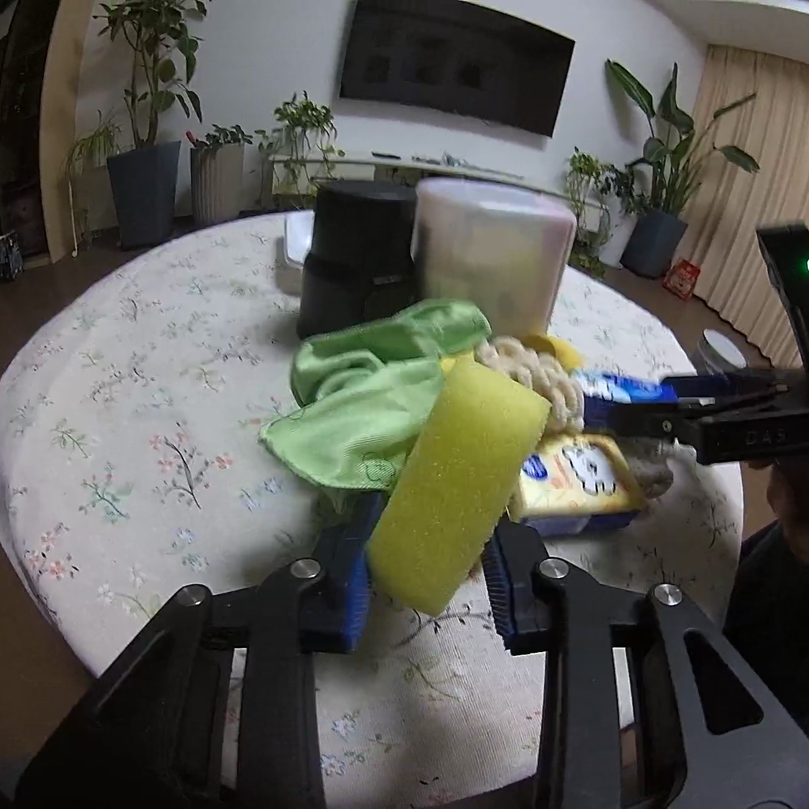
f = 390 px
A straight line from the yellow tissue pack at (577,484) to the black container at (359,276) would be 17.2 centimeters long.
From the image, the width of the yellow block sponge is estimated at 2.4 centimeters.
